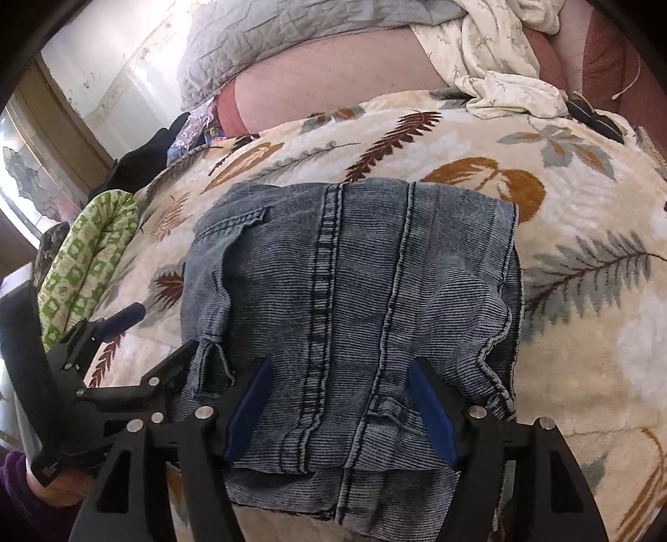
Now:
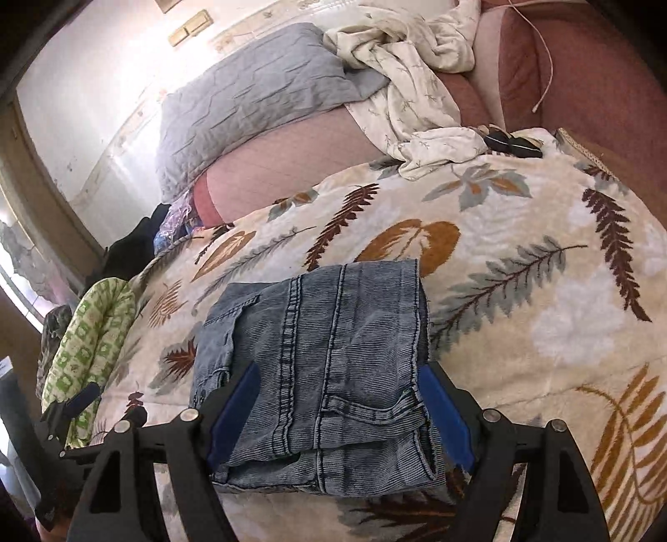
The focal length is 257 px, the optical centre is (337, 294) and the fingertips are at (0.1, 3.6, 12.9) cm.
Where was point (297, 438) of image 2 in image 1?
[324, 449]
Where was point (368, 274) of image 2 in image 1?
[446, 206]
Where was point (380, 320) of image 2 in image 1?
[459, 283]
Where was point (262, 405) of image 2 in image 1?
[275, 396]
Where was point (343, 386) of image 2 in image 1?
[402, 383]
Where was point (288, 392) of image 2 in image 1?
[317, 383]
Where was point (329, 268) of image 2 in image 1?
[390, 184]
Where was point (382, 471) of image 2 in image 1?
[427, 513]
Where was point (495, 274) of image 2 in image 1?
[585, 255]
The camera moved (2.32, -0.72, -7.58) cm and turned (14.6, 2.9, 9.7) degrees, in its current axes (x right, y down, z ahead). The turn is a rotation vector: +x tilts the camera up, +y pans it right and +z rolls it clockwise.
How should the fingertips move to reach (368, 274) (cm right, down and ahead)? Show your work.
Match in image 1: (446, 206)
Lens distortion: too large to triangulate
Depth ≈ 22.4 cm
Right of the camera = (x − centre x) × depth / focal length = (368 − 337) × 22.4 / 257 = 2.7 cm
Down from the camera = (y − centre y) × depth / focal length = (274 − 294) × 22.4 / 257 = -1.7 cm
Offset = (right, down, depth) − fingertips = (2.7, -1.7, 22.4) − (0.1, 3.6, 12.9) = (2.6, -5.3, 9.5) cm
Between the fingers? no
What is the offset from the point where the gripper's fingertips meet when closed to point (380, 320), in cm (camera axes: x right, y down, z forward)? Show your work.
Match in image 1: (459, 283)
Lens distortion: too large to triangulate
Depth ≈ 18.9 cm
Right of the camera = (x − centre x) × depth / focal length = (380 − 337) × 18.9 / 257 = 3.2 cm
Down from the camera = (y − centre y) × depth / focal length = (320 − 294) × 18.9 / 257 = 1.9 cm
Offset = (right, down, depth) − fingertips = (3.2, 1.9, 18.9) − (0.1, 3.6, 12.9) = (3.1, -1.7, 6.0) cm
Between the fingers? no
